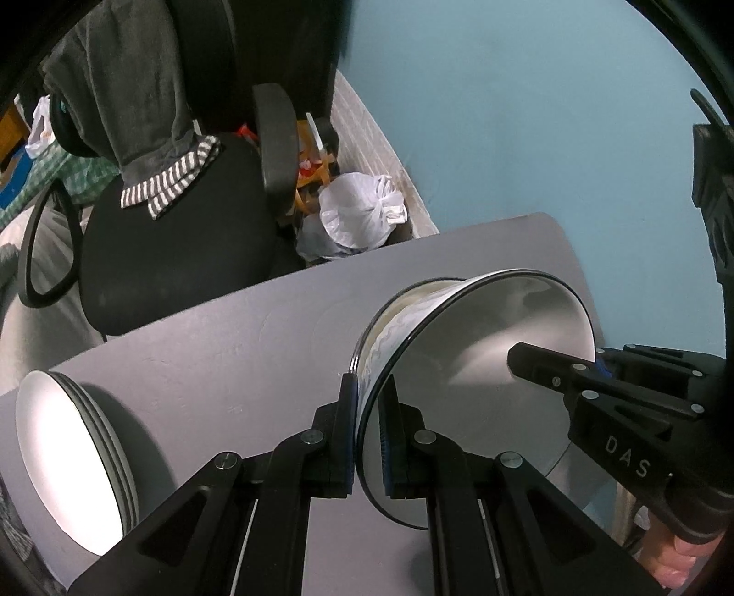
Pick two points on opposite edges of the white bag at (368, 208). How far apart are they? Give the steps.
Real size ≈ 19.7 cm
Edge pixels: (321, 221), (403, 199)
Apparent size = sqrt((403 - 321)^2 + (221 - 199)^2) = 85 px
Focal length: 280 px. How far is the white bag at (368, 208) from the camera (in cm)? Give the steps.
Depth = focal length * real size / apparent size = 280 * 19.7 / 85 = 64.9 cm
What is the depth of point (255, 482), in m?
0.064
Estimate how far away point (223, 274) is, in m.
0.424
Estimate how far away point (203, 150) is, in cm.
42.3
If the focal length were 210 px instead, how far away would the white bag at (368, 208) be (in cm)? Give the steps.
Depth = focal length * real size / apparent size = 210 * 19.7 / 85 = 48.7 cm
